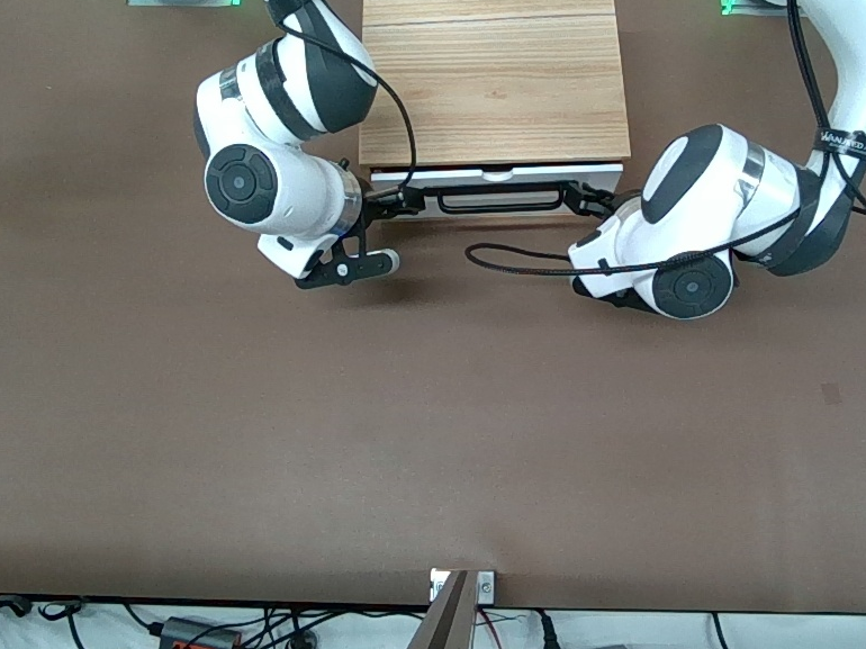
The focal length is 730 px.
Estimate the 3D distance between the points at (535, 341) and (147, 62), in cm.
79.9
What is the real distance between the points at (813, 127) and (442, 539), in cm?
85.5
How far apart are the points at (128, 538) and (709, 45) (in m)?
1.16
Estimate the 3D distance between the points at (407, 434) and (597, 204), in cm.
42.4
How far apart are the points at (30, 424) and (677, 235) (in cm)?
93.4
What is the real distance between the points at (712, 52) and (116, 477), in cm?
112.7
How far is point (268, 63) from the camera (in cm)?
67.8
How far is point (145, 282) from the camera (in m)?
1.11
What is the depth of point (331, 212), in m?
0.75
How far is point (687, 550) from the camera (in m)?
0.98
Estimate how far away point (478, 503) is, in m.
1.00
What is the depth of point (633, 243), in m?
0.71
